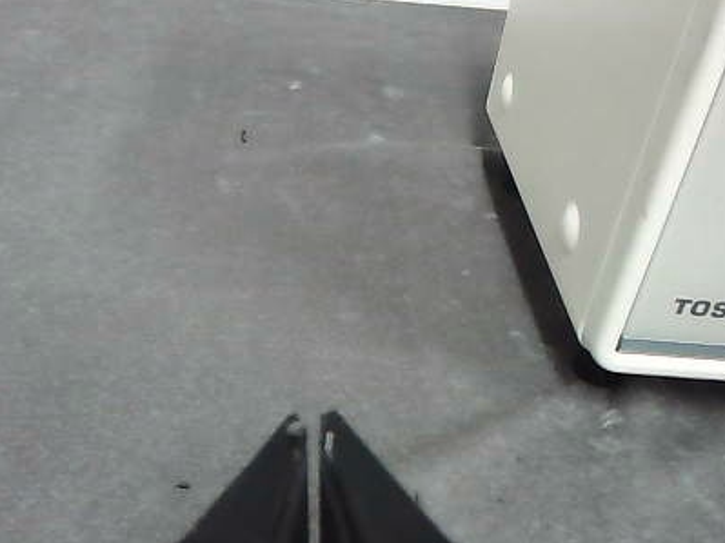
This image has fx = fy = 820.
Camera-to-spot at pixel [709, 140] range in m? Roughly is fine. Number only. 0.24
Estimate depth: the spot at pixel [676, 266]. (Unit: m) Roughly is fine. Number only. 0.27
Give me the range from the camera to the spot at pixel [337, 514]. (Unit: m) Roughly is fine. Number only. 0.09
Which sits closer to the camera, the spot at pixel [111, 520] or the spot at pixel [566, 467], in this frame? spot at pixel [111, 520]
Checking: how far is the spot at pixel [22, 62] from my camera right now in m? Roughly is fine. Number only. 0.52
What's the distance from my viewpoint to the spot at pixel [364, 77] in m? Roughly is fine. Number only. 0.56
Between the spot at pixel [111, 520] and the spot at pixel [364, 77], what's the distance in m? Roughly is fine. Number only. 0.38
